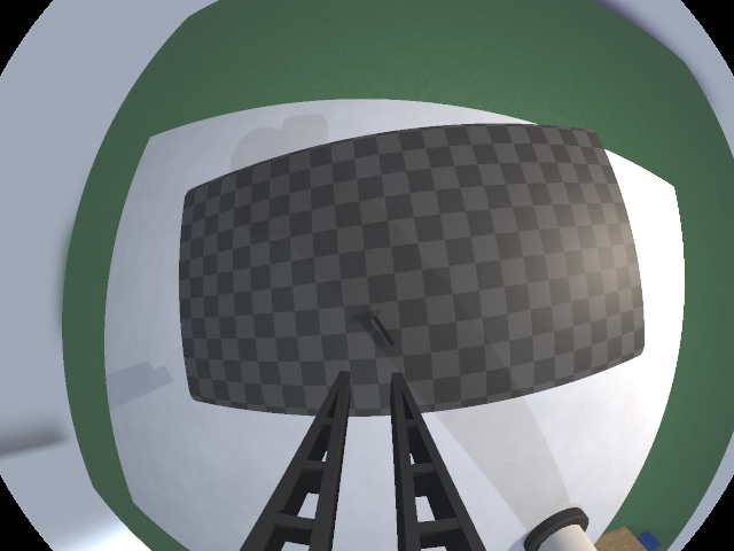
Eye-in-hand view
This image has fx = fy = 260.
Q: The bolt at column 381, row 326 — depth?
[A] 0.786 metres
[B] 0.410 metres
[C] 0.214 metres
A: C
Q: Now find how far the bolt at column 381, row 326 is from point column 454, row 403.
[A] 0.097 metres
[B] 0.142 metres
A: A
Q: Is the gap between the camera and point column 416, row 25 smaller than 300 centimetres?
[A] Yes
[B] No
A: A
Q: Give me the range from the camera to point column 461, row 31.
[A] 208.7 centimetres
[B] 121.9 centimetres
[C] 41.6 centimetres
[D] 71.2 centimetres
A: B
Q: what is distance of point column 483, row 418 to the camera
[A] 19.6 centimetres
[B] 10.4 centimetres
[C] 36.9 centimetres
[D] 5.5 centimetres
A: A
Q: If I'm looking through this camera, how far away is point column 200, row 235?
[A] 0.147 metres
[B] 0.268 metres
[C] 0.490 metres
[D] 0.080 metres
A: B
